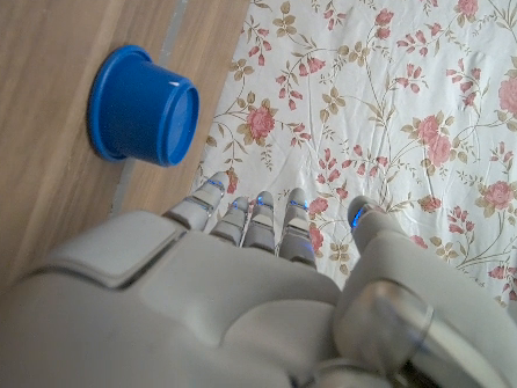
the cap at pixel (140,107) breadth: 0.078 meters
